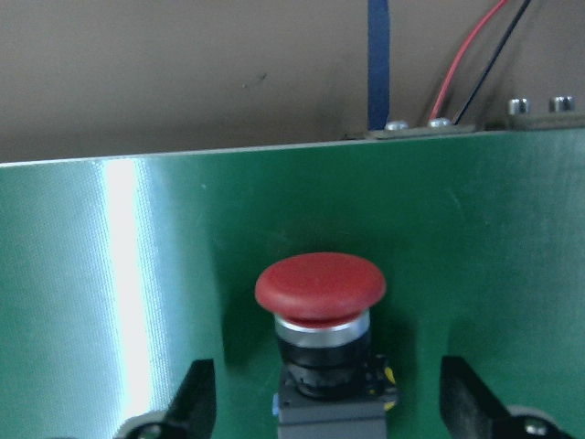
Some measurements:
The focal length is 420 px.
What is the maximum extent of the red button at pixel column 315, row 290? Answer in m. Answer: It's about 0.040 m long.
